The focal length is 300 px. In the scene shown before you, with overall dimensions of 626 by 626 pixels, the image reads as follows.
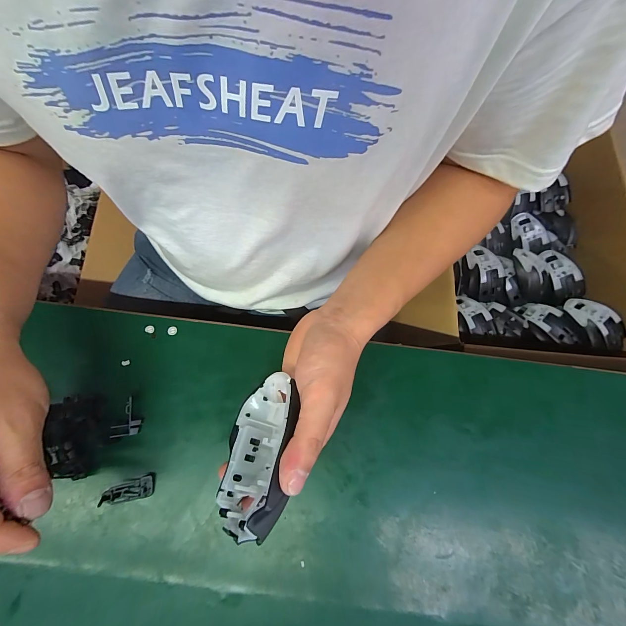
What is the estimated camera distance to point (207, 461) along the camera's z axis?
312 millimetres

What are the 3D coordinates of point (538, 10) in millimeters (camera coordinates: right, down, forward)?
(107, -144, 144)

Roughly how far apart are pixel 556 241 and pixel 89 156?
0.836 meters

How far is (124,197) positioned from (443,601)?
47.0 centimetres

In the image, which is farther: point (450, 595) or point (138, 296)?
point (138, 296)

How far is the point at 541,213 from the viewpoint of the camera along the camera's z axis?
0.678 m

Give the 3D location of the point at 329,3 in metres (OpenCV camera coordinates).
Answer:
(0.008, -0.142, 0.139)

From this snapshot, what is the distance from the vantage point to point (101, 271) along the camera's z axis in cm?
71.3

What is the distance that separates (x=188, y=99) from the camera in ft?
0.625

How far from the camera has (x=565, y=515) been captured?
0.301 metres

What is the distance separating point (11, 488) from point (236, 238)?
0.251 meters

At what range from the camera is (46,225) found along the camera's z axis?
0.317 m

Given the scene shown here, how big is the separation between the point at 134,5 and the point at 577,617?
1.807ft

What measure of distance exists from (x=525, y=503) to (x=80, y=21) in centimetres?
49.9

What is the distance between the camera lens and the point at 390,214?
0.289 m

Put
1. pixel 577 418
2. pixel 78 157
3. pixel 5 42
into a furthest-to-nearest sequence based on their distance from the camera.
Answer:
pixel 577 418, pixel 78 157, pixel 5 42

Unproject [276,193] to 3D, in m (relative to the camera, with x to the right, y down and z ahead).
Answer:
(-0.029, -0.094, 0.240)

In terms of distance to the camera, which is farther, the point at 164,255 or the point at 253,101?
the point at 164,255

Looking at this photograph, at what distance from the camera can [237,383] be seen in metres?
0.343

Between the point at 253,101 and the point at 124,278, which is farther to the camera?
the point at 124,278

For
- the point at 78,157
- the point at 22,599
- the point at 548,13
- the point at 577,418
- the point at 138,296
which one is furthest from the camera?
the point at 138,296

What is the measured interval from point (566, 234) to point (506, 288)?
0.654 ft

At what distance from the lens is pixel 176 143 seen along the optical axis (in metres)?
0.218
